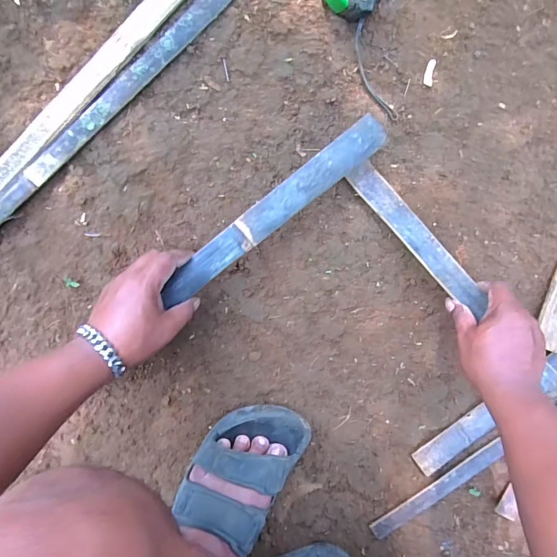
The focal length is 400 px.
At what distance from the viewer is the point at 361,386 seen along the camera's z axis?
1.734 feet

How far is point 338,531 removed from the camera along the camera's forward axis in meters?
0.554

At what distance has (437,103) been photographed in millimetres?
489

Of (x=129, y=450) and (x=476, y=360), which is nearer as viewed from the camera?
(x=476, y=360)

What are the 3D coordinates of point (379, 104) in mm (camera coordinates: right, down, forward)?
(122, -210, 476)

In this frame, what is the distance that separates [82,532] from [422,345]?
1.492 feet

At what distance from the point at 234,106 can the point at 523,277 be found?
43.2 cm

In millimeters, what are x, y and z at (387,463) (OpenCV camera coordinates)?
(150, 253, 543)

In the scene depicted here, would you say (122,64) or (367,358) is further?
(367,358)

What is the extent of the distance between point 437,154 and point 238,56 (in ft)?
0.882

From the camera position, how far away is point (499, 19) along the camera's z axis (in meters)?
0.479

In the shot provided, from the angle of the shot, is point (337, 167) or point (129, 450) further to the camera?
point (129, 450)

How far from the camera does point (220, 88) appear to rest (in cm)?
46.9

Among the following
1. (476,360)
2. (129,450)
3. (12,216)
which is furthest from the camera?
(129,450)

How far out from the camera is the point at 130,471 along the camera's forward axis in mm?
516

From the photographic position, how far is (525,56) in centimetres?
49.1

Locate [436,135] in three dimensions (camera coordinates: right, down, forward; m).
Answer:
(0.196, -0.178, 0.492)

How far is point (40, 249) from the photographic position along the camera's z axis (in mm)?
485

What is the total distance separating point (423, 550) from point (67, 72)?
2.523ft

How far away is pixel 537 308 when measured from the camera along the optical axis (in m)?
0.524

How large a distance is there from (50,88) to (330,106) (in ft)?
1.068

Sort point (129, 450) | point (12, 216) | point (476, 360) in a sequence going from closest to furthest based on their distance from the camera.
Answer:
point (476, 360) → point (12, 216) → point (129, 450)

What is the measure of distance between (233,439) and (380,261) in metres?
0.295
